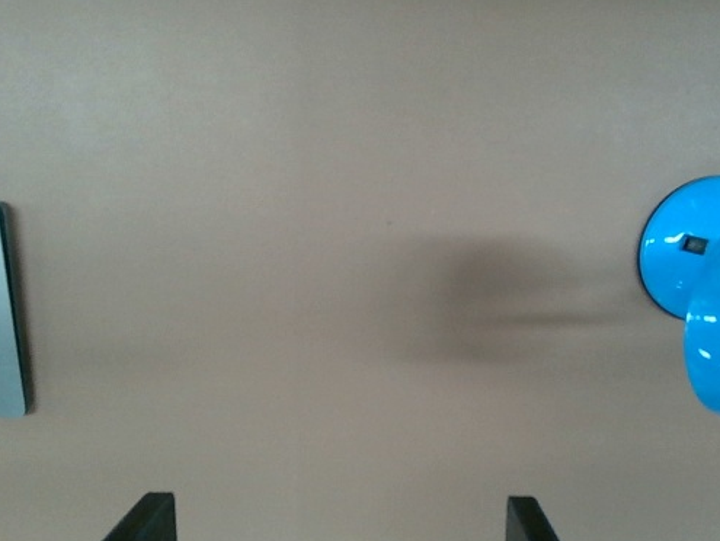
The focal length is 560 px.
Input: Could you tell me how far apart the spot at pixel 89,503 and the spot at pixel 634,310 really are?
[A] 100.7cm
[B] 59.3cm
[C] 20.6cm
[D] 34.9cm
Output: [B] 59.3cm
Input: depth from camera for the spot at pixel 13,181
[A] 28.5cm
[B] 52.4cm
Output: [B] 52.4cm
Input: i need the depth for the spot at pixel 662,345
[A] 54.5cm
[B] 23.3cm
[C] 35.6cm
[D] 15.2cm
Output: [A] 54.5cm
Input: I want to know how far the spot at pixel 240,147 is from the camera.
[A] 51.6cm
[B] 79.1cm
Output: [A] 51.6cm
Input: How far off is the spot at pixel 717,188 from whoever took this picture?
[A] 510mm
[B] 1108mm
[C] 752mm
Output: [A] 510mm
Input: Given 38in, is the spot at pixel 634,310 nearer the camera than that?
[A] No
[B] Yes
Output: [B] Yes
